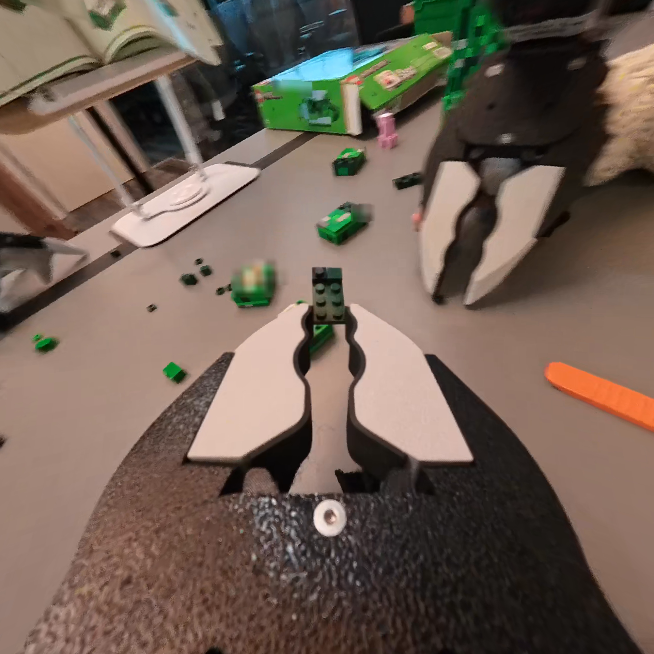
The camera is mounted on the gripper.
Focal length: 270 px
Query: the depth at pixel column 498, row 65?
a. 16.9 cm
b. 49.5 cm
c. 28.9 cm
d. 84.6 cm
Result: a. 16.9 cm
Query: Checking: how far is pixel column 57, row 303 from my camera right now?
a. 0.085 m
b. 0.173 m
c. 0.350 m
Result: c. 0.350 m
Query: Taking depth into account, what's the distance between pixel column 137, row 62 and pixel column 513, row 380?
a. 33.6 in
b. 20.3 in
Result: b. 20.3 in
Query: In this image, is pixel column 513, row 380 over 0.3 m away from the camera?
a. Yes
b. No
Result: b. No
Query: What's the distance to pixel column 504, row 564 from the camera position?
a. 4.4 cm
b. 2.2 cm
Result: a. 4.4 cm
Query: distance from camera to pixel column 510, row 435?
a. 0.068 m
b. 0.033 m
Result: a. 0.068 m
